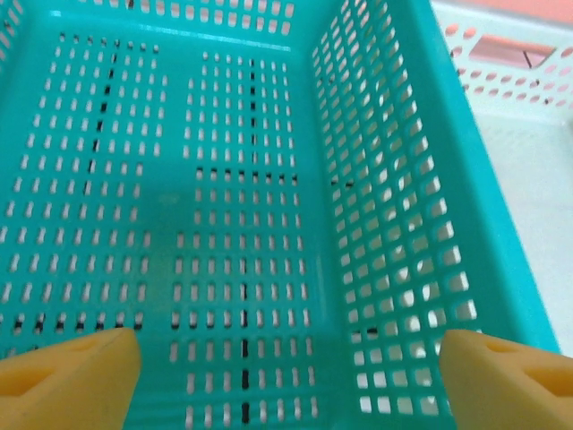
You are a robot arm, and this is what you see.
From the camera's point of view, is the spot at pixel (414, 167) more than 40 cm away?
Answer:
no
